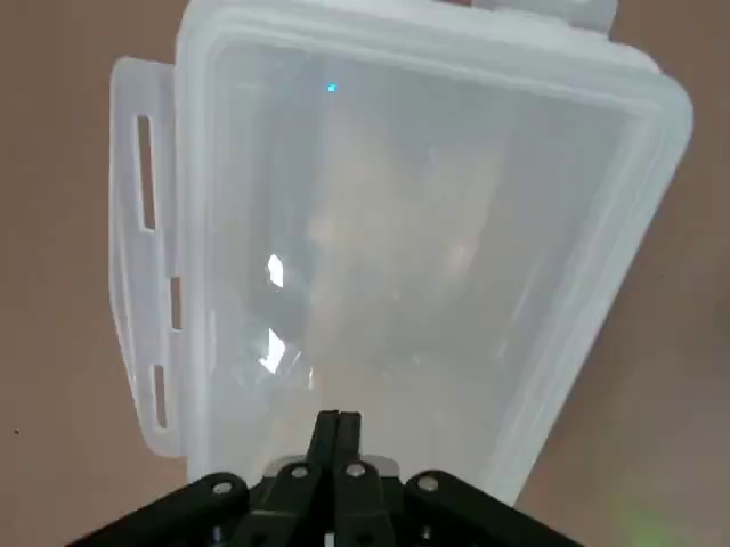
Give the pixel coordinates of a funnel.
This photo doesn't show any funnel.
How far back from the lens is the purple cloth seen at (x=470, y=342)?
I can't spot any purple cloth.
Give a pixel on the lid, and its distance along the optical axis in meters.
(x=388, y=228), 0.243m
